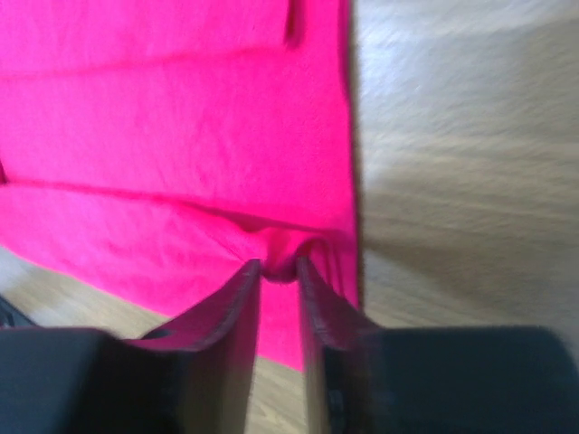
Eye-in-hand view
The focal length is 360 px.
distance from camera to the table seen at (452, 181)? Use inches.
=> 4.9
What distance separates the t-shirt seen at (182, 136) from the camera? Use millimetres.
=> 197
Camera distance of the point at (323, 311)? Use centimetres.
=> 9.1
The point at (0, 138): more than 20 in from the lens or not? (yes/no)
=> No
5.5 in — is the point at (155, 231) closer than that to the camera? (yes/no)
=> No
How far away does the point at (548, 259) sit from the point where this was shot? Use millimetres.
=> 116
